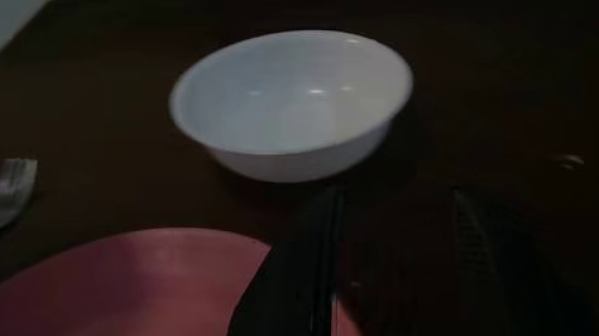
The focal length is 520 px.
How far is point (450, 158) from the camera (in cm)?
35.1
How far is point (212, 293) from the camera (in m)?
0.263
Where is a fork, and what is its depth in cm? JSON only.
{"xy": [12, 193], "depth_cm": 36.5}
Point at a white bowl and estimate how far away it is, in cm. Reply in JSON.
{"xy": [290, 108], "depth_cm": 38.6}
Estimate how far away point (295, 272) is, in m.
0.076
